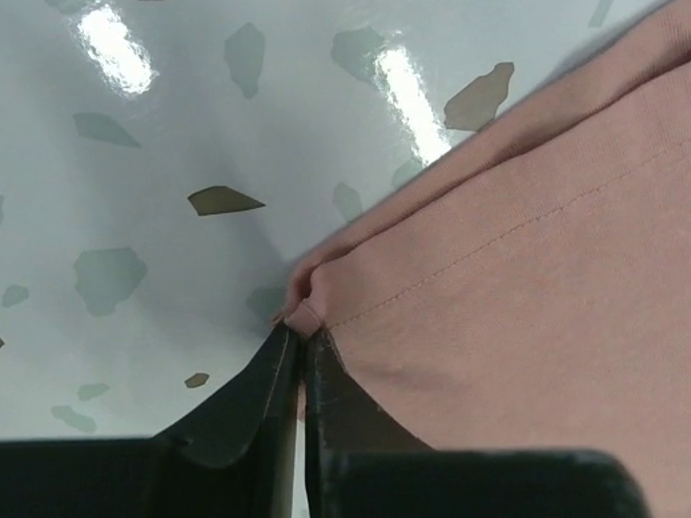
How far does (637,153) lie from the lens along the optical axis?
0.448ft

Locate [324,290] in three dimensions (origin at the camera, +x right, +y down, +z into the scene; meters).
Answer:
(-0.006, 0.009, 0.143)

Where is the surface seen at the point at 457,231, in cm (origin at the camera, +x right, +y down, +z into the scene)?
(3.0, -0.8, 14.1)

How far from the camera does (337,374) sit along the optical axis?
10.4 centimetres

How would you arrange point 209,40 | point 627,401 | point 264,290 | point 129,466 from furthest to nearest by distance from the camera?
1. point 627,401
2. point 264,290
3. point 209,40
4. point 129,466

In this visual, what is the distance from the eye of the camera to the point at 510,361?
0.16m

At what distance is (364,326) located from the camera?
0.489 ft

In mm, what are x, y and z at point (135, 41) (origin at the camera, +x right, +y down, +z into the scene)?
(-47, -48, 113)

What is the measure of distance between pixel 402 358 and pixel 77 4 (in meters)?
0.12

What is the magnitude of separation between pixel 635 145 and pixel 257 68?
0.323 feet

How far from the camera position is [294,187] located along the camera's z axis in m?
0.13

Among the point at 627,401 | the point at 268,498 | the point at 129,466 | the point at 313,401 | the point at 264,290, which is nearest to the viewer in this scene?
the point at 129,466

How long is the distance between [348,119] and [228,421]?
0.08 m

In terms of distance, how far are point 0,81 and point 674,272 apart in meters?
0.18

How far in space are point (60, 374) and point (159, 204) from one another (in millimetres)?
61

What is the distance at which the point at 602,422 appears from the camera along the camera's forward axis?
17.8cm

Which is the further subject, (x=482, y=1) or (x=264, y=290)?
(x=264, y=290)

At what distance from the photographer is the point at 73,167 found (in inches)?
4.82

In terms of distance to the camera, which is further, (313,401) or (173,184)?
(173,184)

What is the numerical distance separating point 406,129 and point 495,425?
4.05 inches

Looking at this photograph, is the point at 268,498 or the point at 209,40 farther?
the point at 209,40

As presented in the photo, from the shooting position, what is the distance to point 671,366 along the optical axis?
17.1 centimetres

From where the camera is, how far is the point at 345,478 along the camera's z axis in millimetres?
32
